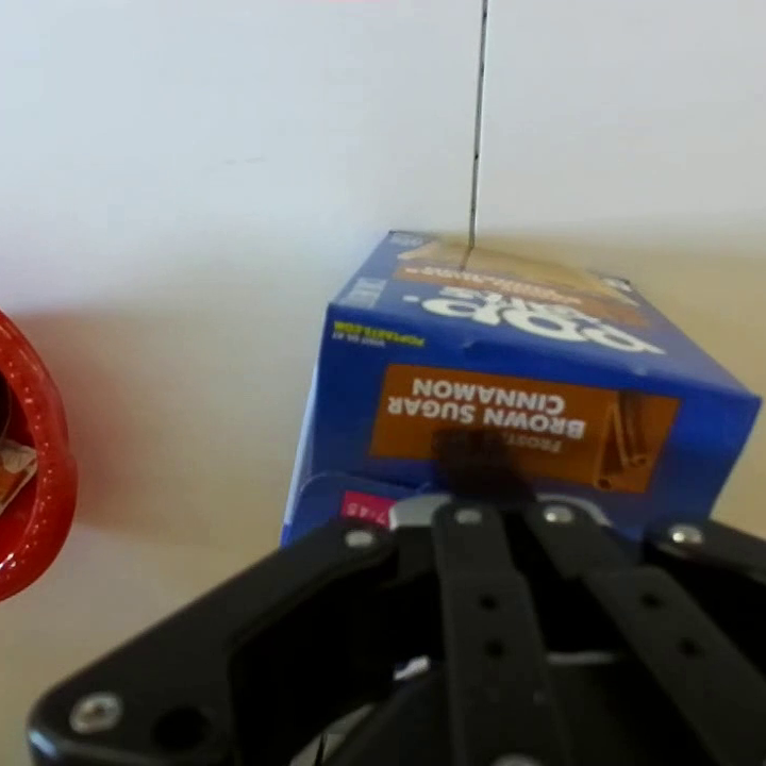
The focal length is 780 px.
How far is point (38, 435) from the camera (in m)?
0.288
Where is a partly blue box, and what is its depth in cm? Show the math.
Position in the image: (482, 338)
Edges: (314, 380), (731, 467)
Apparent size = √((731 - 314)² + (467 - 380)²) = 426 px
True size ≈ 8.5 cm
Distance from the camera = focal length · true size / apparent size = 780 · 8.5 / 426 = 15.6 cm
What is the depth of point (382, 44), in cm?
27.4
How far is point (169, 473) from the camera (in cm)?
33.9
